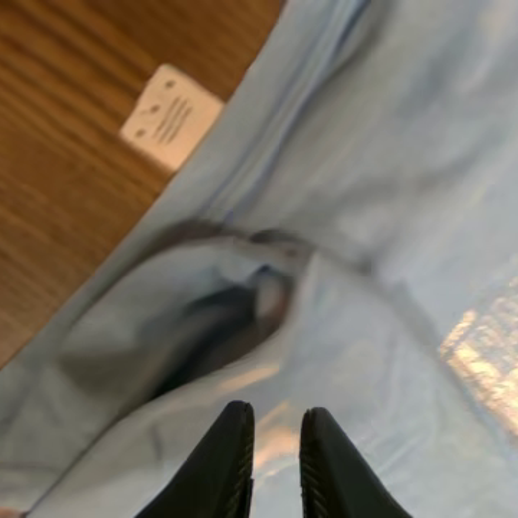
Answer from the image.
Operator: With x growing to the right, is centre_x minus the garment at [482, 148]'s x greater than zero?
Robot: no
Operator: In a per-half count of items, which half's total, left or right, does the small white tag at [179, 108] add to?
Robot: left
